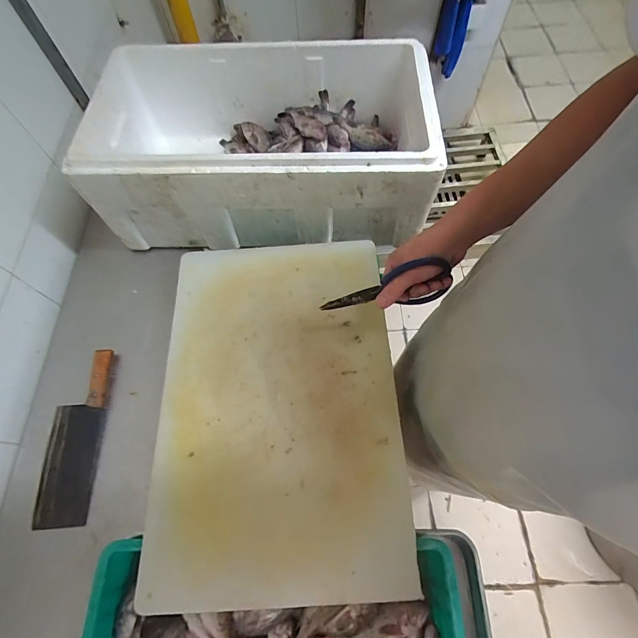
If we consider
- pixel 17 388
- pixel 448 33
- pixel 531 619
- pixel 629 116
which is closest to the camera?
pixel 629 116

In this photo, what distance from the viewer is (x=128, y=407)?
72.3 cm

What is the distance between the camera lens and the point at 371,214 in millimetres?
762

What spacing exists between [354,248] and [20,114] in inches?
37.16

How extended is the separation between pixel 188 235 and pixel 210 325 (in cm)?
28.9

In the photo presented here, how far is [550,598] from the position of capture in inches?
46.91

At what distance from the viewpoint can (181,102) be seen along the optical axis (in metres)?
0.920

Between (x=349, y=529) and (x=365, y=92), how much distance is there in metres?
0.969

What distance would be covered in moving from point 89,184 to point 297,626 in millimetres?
814

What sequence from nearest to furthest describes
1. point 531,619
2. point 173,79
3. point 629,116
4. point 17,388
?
point 629,116 → point 17,388 → point 173,79 → point 531,619

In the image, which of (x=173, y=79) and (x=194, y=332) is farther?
(x=173, y=79)

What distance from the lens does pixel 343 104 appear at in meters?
0.953

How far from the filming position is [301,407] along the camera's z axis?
0.596 m

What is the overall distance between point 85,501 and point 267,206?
634 millimetres

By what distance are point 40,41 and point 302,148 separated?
630 mm

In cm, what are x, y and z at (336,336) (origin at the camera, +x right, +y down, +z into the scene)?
(3.1, 3.0, 65.0)

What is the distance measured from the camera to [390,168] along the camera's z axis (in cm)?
64.8

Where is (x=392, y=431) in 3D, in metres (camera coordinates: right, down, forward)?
(0.116, 0.177, 0.577)

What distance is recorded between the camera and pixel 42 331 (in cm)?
78.2

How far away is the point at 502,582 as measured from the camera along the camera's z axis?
1.210 m

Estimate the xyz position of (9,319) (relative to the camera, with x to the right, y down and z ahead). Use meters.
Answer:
(-0.616, 0.002, 0.726)

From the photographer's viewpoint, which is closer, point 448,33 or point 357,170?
point 357,170

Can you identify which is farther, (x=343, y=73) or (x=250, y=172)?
(x=343, y=73)
